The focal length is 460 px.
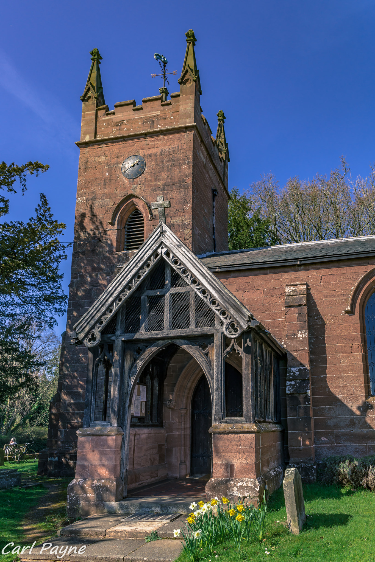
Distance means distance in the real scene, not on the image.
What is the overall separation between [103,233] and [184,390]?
7360 mm

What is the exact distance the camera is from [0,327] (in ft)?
54.1

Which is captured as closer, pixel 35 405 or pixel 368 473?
pixel 368 473

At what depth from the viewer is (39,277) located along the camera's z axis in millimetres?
18047

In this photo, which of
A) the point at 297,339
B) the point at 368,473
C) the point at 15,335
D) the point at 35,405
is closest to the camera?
the point at 368,473

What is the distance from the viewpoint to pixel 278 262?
1382cm

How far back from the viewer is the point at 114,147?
19078 mm

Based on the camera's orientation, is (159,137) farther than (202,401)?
Yes

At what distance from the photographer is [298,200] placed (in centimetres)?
3089

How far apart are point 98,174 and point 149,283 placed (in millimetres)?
10213

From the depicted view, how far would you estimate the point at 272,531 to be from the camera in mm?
6652

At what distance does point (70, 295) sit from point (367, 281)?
1056cm

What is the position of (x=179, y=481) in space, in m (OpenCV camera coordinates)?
(-0.22, 5.41, 12.41)

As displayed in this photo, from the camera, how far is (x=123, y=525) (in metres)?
7.80

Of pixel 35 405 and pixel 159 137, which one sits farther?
pixel 35 405

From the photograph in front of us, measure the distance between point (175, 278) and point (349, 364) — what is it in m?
5.74

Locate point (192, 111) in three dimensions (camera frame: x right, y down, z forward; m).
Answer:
(0.19, -6.78, 18.31)

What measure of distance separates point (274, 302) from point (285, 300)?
2.22ft

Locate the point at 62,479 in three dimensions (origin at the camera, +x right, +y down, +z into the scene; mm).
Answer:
(-3998, 6365, 14703)

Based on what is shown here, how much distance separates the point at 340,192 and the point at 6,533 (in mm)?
27588

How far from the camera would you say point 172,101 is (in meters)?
18.7

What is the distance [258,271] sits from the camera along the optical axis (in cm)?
1423

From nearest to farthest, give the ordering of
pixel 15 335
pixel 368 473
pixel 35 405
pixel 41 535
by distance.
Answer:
pixel 41 535 → pixel 368 473 → pixel 15 335 → pixel 35 405
